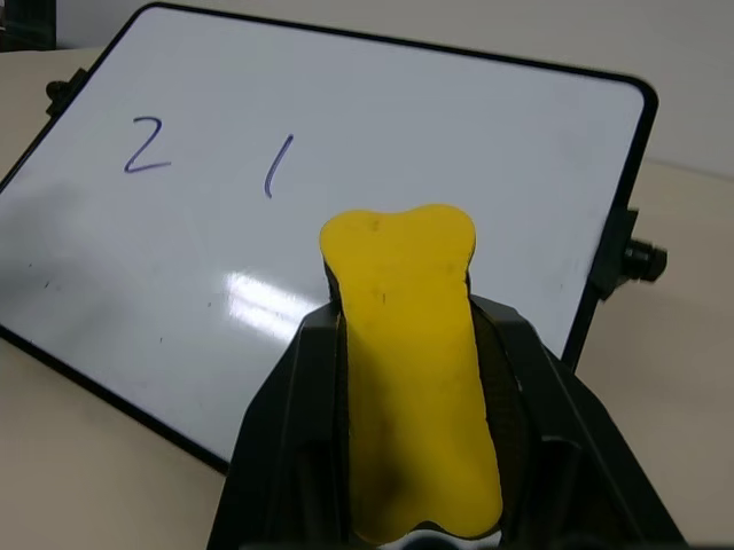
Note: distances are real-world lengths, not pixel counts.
What's the distance between the spot at pixel (x=247, y=21) and the spot at pixel (x=404, y=468)? Roughly is fine.
about 0.25m

Compared with the spot at pixel (x=574, y=457), is the spot at pixel (x=189, y=69) closer to the camera? Yes or no?
no

Between the spot at pixel (x=304, y=438) and the spot at pixel (x=247, y=21), which is nearer the lens?
the spot at pixel (x=304, y=438)

From the camera, how far is the spot at pixel (x=404, y=468)? Roughly is fine.
about 0.08m

which one is more distant the spot at pixel (x=601, y=79) or the spot at pixel (x=609, y=449)
the spot at pixel (x=601, y=79)

If I drew a straight line from the spot at pixel (x=601, y=79) to the spot at pixel (x=574, y=457), how long would it be? Roughly is fine.
about 0.18m

